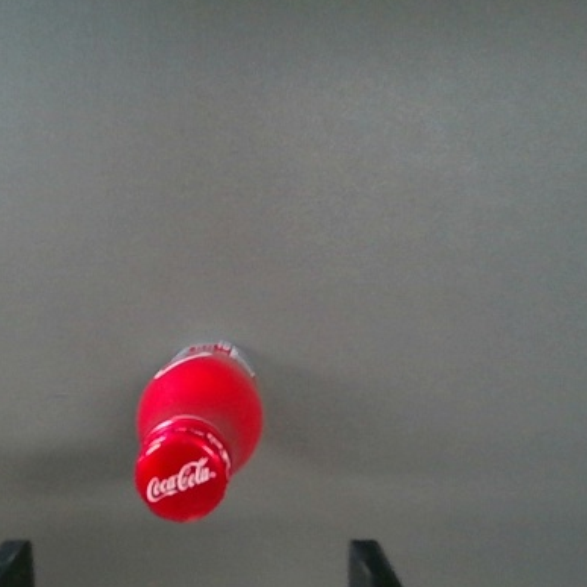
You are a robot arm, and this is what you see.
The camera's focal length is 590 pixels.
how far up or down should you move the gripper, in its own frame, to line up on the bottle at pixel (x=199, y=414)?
up by 29 millimetres
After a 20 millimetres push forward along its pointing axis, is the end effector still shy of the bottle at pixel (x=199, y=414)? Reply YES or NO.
YES
